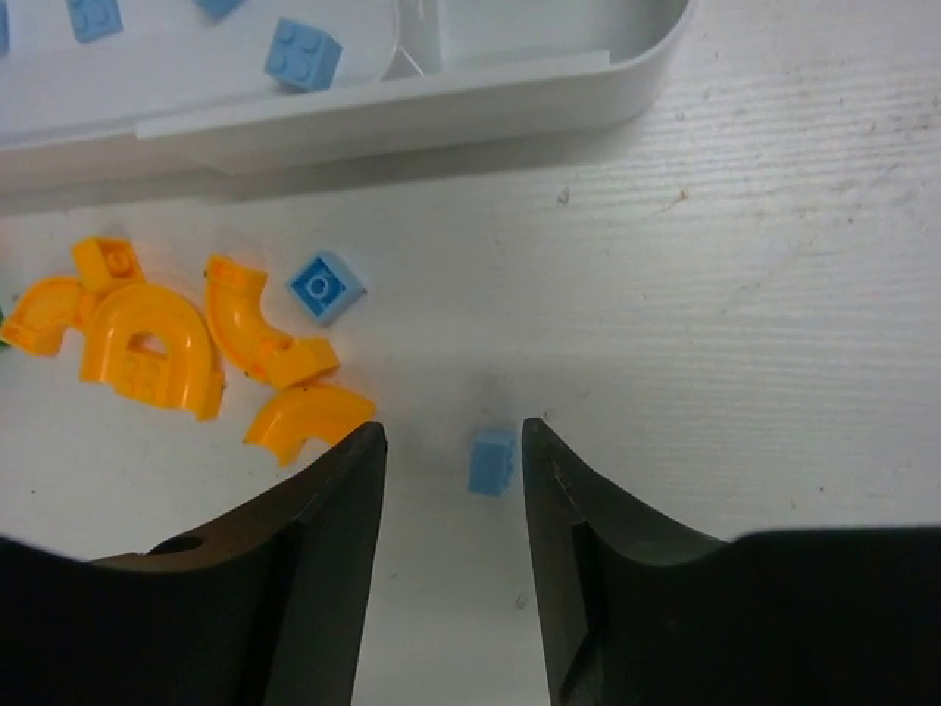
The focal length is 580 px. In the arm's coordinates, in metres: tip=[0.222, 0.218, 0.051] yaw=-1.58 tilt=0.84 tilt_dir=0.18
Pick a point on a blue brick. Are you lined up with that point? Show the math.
Blue brick: pixel (305, 52)
Spot straight below the gripper: (477, 414)
Gap right in the picture ≈ -0.043 m
Gap up in the picture ≈ 0.106 m
Picture right, in the arm's axes = (cos(yaw), sin(yaw)) = (cos(-1.58), sin(-1.58)) = (-0.009, -1.000)
Picture up, in the arm's axes = (-sin(yaw), cos(yaw)) = (1.000, -0.009)
Move = gap right · picture right + gap up · picture up = -0.043 · (-0.009, -1.000) + 0.106 · (1.000, -0.009) = (0.106, 0.042) m
New position = tip + move = (0.222, 0.218) + (0.106, 0.042) = (0.328, 0.260) m
Length of the move = √(0.106² + 0.042²) = 0.114 m
Lined up (within 0.02 m)? 0.114 ≥ 0.02, so no
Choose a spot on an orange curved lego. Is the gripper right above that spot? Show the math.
Orange curved lego: pixel (178, 375)
Spot straight below the gripper: (477, 414)
Gap right in the picture ≈ -0.097 m
Gap up in the picture ≈ 0.013 m
Picture right, in the arm's axes = (cos(yaw), sin(yaw)) = (cos(-1.58), sin(-1.58)) = (-0.009, -1.000)
Picture up, in the arm's axes = (-sin(yaw), cos(yaw)) = (1.000, -0.009)
Move = gap right · picture right + gap up · picture up = -0.097 · (-0.009, -1.000) + 0.013 · (1.000, -0.009) = (0.014, 0.097) m
New position = tip + move = (0.222, 0.218) + (0.014, 0.097) = (0.236, 0.315) m
Length of the move = √(0.014² + 0.097²) = 0.098 m
Lined up (within 0.02 m)? 0.098 ≥ 0.02, so no
